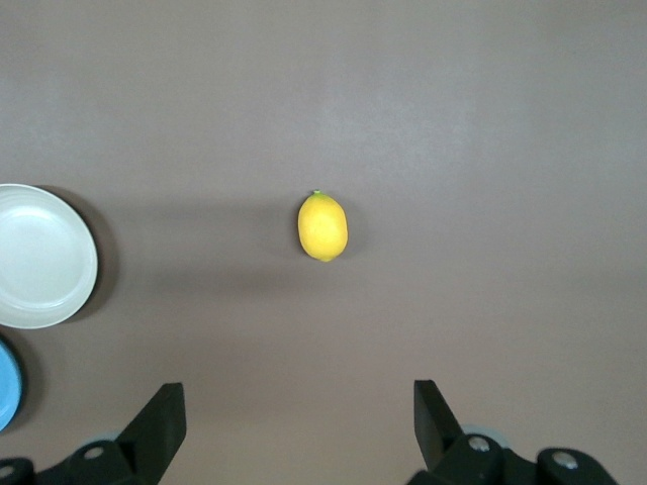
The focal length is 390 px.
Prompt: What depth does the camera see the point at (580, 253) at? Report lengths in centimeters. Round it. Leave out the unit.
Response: 56

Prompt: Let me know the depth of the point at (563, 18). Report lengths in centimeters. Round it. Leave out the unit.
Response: 50

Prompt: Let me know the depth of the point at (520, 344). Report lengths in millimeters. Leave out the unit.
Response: 587

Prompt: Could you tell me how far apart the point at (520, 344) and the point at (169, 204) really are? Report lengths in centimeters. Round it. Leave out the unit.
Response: 55

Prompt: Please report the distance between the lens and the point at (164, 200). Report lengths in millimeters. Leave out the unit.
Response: 537

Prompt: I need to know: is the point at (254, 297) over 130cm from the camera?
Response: nope

